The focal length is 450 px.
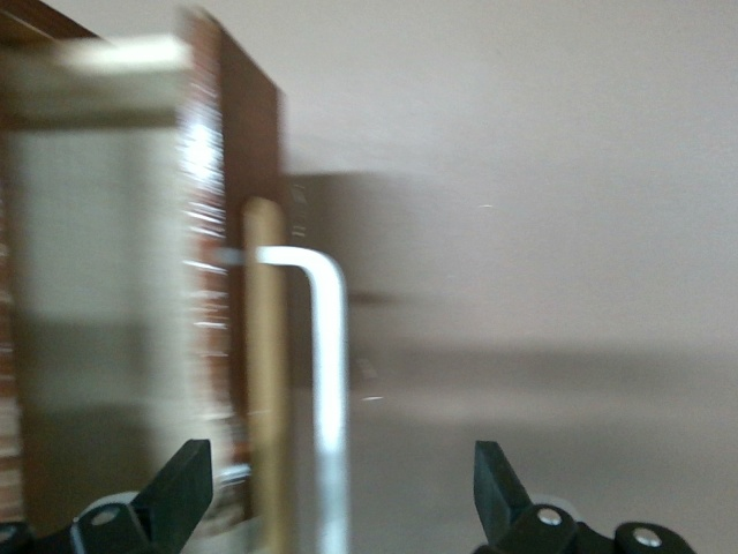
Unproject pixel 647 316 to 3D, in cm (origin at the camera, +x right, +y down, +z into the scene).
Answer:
(19.1, 2.4, 30.9)

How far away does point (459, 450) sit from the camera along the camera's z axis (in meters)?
0.340

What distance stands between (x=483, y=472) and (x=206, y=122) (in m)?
0.151

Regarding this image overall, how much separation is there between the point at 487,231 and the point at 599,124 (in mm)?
104

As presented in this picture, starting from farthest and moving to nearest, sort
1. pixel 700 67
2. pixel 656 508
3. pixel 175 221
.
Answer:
pixel 656 508
pixel 700 67
pixel 175 221

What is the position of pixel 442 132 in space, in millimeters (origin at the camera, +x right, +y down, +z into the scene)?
(50, -108, 322)

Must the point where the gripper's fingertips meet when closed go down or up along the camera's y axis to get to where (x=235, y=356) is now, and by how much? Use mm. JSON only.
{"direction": "up", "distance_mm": 34}

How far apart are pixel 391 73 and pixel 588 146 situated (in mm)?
148

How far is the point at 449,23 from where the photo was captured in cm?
31.5

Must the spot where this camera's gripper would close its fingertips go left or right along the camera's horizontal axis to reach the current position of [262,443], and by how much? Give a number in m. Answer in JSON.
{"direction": "left", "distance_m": 0.035}

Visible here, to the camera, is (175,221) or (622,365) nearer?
(175,221)

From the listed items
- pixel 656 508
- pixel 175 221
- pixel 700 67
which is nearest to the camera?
pixel 175 221

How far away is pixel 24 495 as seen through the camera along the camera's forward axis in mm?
161

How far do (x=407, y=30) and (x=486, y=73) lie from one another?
0.213 feet

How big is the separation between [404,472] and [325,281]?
22.4 cm

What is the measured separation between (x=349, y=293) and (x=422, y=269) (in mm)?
59

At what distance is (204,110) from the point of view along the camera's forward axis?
16.2cm

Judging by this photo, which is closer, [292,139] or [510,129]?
[510,129]

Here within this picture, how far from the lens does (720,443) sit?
30.8cm

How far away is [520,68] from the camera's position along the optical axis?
31.0 cm

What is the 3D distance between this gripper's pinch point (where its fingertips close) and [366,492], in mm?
219

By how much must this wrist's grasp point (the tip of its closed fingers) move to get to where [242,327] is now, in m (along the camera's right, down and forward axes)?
(-0.042, -0.044, 0.014)

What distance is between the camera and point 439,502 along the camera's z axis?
0.346m

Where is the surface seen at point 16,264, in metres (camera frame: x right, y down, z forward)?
(-0.154, -0.007, 0.191)

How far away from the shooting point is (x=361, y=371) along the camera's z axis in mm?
348

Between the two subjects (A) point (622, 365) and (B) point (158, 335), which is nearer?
(B) point (158, 335)

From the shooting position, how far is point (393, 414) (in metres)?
0.347
